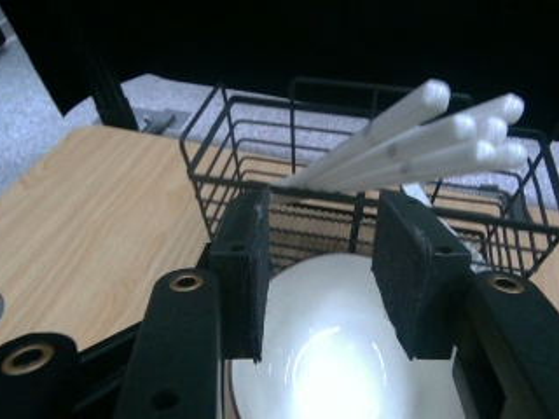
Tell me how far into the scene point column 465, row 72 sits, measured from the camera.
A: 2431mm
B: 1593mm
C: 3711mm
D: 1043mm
D
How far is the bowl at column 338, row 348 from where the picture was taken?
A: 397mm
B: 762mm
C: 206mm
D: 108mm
C
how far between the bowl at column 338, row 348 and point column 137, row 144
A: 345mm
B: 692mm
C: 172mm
A
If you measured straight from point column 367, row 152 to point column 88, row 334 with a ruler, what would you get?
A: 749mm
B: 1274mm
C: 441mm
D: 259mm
D
